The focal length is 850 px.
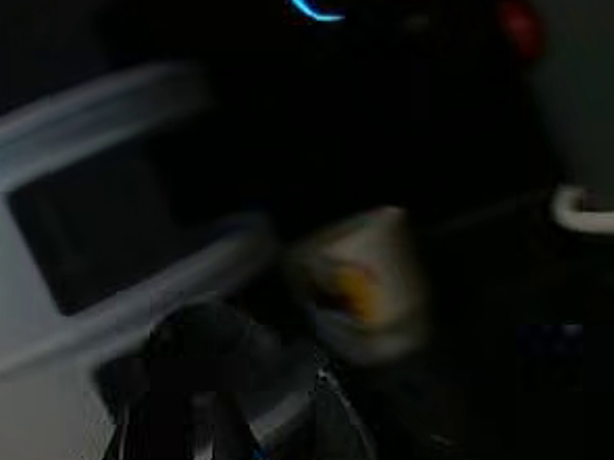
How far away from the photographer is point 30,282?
418mm

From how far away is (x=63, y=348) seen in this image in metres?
0.420

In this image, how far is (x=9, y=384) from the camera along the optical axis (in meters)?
0.428

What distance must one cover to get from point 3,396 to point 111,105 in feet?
0.541

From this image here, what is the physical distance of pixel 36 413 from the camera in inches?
16.86

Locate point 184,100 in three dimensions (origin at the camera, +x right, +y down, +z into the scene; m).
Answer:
(-0.068, -0.072, 0.470)

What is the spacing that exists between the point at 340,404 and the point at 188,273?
36.6 centimetres

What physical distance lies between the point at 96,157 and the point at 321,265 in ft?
0.534

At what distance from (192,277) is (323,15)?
246mm

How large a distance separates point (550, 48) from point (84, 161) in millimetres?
246

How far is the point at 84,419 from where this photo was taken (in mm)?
425

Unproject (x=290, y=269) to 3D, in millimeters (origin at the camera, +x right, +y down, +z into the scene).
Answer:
(-11, 25, 544)

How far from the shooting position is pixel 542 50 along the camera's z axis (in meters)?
0.464

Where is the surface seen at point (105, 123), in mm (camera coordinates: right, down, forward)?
(-104, -55, 431)

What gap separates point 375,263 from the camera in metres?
0.528

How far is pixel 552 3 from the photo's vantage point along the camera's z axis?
44.8 centimetres

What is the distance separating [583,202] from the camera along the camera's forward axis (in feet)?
1.622

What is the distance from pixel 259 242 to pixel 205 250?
40 mm
